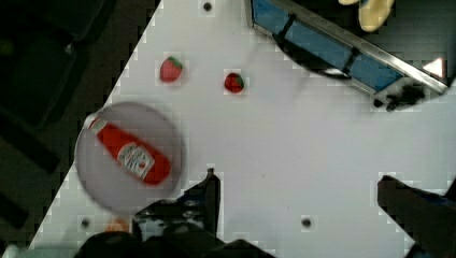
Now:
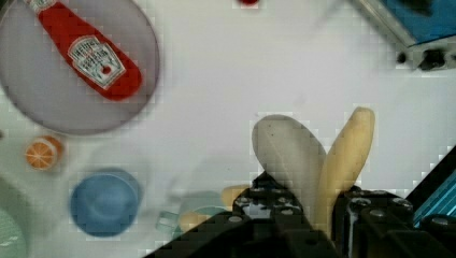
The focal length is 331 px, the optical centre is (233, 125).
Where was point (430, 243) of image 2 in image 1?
on the gripper
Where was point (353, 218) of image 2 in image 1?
on the gripper
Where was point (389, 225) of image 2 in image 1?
on the gripper
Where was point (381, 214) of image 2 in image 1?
on the gripper
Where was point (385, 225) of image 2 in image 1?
on the gripper
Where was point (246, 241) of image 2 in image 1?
on the gripper
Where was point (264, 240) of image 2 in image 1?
on the gripper
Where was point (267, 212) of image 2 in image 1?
on the gripper
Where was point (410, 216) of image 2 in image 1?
on the gripper
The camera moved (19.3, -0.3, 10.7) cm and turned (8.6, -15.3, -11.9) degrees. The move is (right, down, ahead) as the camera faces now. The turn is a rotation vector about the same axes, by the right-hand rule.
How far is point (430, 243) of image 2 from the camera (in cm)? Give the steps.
Match in image 1: it moves with the camera, so can't triangulate
Depth ≈ 8.9 cm
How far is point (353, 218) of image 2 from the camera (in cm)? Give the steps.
Match in image 1: it moves with the camera, so can't triangulate
Depth ≈ 13.1 cm
